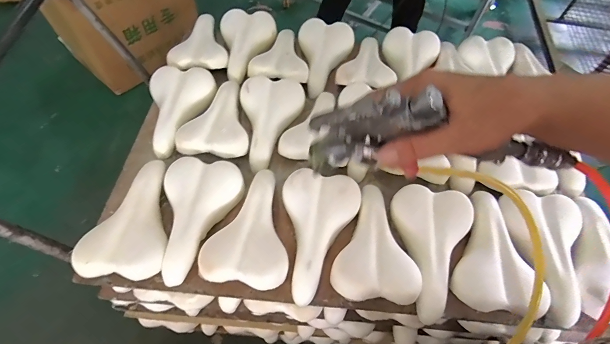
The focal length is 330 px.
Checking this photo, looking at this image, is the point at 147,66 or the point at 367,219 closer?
the point at 367,219

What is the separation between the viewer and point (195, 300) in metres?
0.635

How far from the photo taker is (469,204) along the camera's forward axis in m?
0.666

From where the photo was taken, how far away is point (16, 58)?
152.8cm

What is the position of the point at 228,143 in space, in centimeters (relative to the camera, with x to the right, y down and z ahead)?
(-17.3, -6.5, 74.6)

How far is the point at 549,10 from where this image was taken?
7.047 ft

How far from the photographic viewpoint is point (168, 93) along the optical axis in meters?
0.800

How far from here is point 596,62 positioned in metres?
1.700

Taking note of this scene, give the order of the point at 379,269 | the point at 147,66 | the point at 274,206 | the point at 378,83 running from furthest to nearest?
the point at 147,66 > the point at 378,83 > the point at 274,206 > the point at 379,269

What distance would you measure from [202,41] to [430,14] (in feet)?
3.931

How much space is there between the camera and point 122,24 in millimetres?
1464

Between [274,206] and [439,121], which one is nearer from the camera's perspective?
[439,121]

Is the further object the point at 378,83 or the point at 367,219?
the point at 378,83

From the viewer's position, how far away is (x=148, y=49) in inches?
64.36

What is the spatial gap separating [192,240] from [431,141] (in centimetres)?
51.7

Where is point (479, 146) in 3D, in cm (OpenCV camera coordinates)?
(12.2, -1.8, 23.0)

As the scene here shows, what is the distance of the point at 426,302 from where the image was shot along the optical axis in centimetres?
61.4

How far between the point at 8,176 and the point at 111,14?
937mm

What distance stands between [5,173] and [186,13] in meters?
1.164

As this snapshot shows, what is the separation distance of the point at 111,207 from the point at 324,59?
64.2 centimetres

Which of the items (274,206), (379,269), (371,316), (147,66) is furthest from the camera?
(147,66)

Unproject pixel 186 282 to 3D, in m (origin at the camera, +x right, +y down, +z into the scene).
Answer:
(-0.223, 0.209, 0.623)

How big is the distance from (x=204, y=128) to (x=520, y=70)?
867 millimetres
